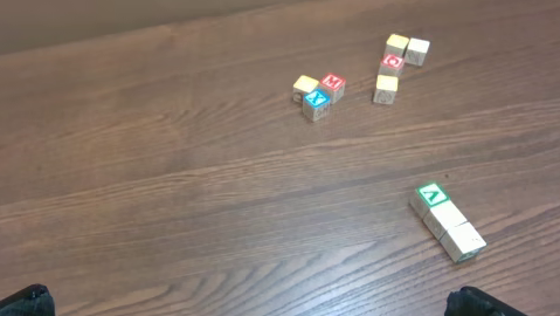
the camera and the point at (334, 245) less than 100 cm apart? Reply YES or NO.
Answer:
YES
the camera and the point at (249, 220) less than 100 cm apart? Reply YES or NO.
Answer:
YES
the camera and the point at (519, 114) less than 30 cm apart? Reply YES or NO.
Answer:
NO
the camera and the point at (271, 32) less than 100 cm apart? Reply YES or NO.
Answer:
YES
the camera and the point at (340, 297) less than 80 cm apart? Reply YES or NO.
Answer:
YES
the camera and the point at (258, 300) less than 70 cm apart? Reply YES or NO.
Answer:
YES
